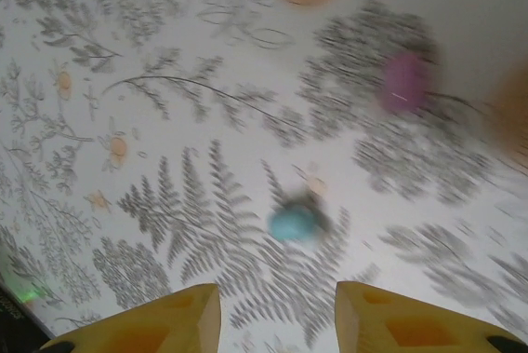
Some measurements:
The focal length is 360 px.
**If you removed whichever of the pink bud at x=402, y=81 or the blue bud at x=294, y=219 is further left in the image, which would remain?**
the pink bud

**If this photo were printed on thin paper and viewed through the back against a light, would the pink bud at x=402, y=81 appear to the left or right of the blue bud at x=294, y=219?**
left

